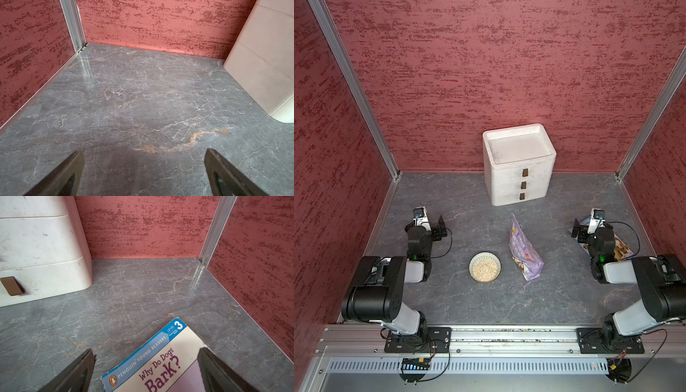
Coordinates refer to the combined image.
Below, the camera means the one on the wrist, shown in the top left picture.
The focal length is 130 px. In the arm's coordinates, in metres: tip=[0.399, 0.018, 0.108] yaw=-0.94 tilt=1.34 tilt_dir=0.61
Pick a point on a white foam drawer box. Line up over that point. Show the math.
White foam drawer box: at (278, 49)
Going straight down, the gripper lands at: (138, 192)
Error right in the image: about 0.250 m
Error up in the image: about 0.178 m
Image right, in the arm's axes = (cos(yaw), sin(yaw)) = (cos(-0.94), sin(-0.94)) = (0.590, -0.808)
Image up, in the arm's axes = (-sin(yaw), cos(yaw)) = (0.808, 0.590)
Move = error right * image right + error up * image up = 0.250 * (0.590, -0.808) + 0.178 * (0.808, 0.590) = (0.291, -0.097) m
Target = tip + move = (0.399, 0.018) + (0.291, -0.097) = (0.690, -0.079) m
Distance to move = sqrt(0.291^2 + (-0.097)^2) = 0.307 m
Lined up already (within 0.02 m)? 0.307 >= 0.02, so no
